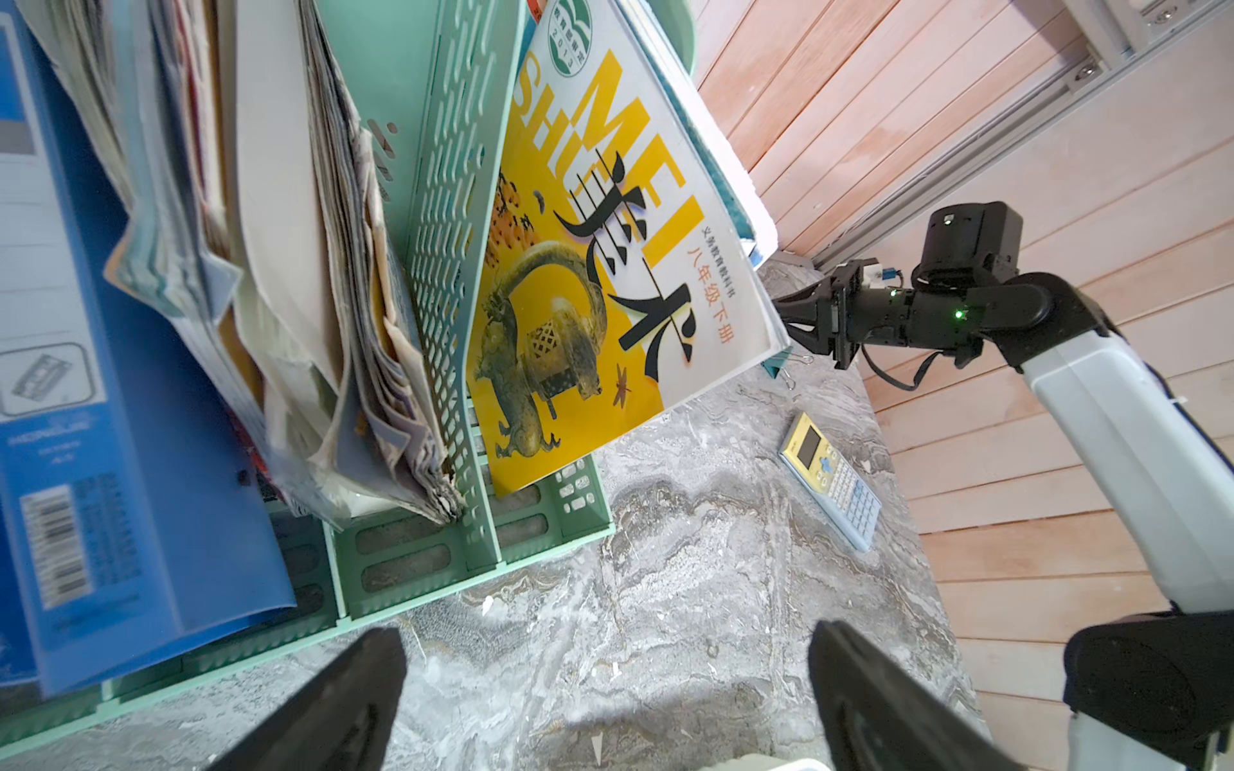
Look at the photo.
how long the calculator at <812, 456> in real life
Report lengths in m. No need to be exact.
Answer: 0.16 metres
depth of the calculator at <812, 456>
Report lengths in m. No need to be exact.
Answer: 0.54 metres
